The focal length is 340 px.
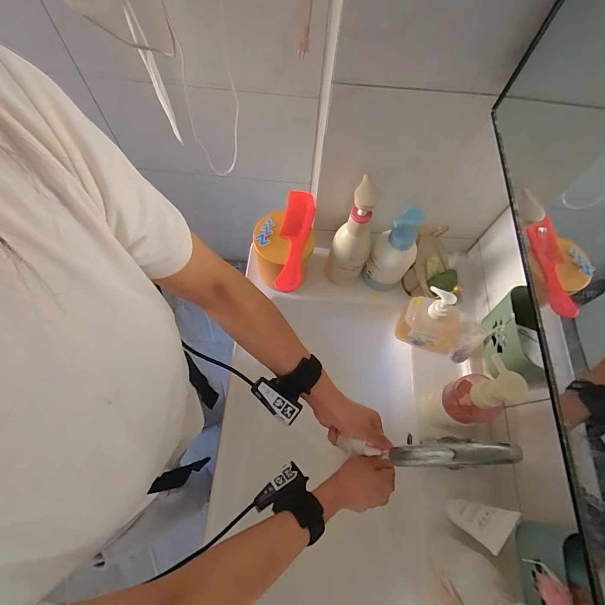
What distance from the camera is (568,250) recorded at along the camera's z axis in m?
0.621

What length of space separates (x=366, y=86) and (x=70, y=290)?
1.324ft

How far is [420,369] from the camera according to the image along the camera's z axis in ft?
2.397

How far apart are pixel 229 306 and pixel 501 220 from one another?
1.779ft

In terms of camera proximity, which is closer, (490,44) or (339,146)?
(490,44)

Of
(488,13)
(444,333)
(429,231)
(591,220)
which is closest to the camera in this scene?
(488,13)

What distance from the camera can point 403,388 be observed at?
2.493ft

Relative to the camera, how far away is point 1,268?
0.596ft

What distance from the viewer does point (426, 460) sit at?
0.381m

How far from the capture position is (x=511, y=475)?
517mm

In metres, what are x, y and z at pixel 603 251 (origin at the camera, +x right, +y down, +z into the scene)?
(1.087, -0.185, 1.217)

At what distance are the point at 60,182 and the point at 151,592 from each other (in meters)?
0.351

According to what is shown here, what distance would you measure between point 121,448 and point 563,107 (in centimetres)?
61.8

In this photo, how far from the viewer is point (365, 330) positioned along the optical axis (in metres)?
0.747

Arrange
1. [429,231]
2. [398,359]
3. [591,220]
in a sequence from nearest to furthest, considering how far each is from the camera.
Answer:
[429,231] < [398,359] < [591,220]

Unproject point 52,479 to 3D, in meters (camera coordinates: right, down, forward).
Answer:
(-0.159, 0.112, 0.214)

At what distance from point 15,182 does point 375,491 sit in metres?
0.485

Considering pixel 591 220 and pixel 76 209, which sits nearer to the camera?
pixel 76 209

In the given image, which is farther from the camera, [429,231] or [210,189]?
[210,189]

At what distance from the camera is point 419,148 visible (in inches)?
19.88

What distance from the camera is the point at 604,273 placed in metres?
1.282

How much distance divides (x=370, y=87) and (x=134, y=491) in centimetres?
50.9

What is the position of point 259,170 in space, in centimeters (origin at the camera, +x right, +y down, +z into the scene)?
(-14.3, -43.8, 111.4)
